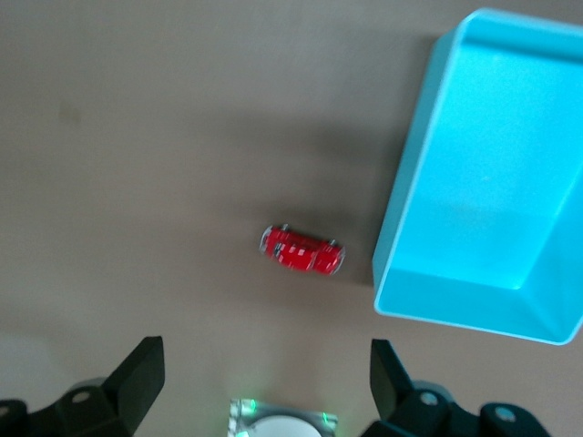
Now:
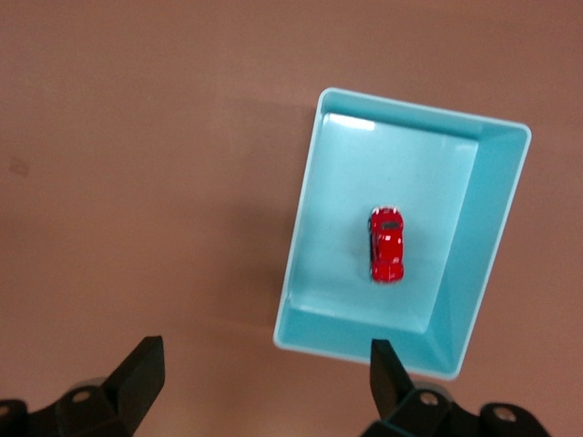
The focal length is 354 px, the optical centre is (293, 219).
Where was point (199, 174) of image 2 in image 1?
[281, 119]
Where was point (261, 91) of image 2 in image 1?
[361, 12]
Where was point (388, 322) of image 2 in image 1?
[481, 279]
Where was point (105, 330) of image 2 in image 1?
[179, 287]
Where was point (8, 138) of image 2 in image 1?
[54, 80]
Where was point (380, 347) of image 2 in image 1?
on the gripper
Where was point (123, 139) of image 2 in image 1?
[189, 78]
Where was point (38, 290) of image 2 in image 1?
[107, 248]
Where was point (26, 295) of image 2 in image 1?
[95, 252]
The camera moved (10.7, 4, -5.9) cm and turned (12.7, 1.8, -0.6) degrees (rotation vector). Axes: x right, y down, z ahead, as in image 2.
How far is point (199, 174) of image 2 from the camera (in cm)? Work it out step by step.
Match in image 1: (281, 119)
Lens distortion: small
Corrected for the turn = (281, 119) rotated by (-12.7, -1.8, 0.6) degrees = (271, 200)
Disparity in x = 271 - 199 = 72 px
Pixels from centre = 271 - 293 = -22 px
Depth = (focal length × move right - pixels from centre × move ahead) / disparity = (354 × 10.7 - (-22) × (-5.9)) / 72 = (3787.8 - 129.8) / 72 = 3658 / 72 = 50.8 cm
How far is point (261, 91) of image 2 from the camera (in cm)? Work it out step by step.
Match in image 1: (361, 12)
Lens distortion: small
Corrected for the turn = (361, 12) rotated by (-12.7, -1.8, 0.6) degrees = (345, 108)
Disparity in x = 345 - 261 = 84 px
Pixels from centre = 345 - 293 = 52 px
Depth = (focal length × move right - pixels from centre × move ahead) / disparity = (354 × 10.7 - 52 × (-5.9)) / 84 = (3787.8 - (-306.8)) / 84 = 4094.6 / 84 = 48.7 cm
